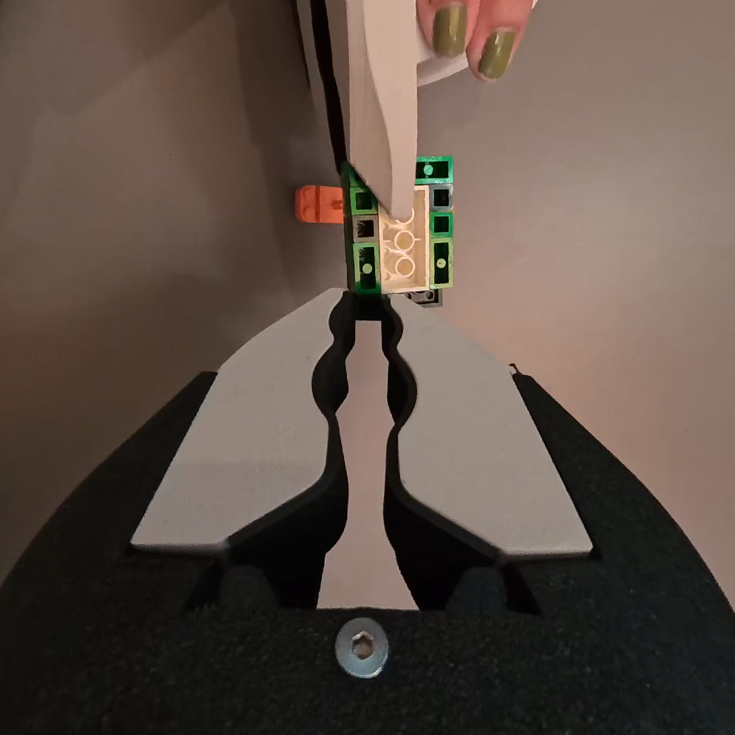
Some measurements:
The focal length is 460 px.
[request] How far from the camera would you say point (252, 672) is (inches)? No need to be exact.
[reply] ~2in
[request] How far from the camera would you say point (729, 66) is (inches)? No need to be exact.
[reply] ~8in
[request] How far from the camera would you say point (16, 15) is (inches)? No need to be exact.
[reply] ~7in
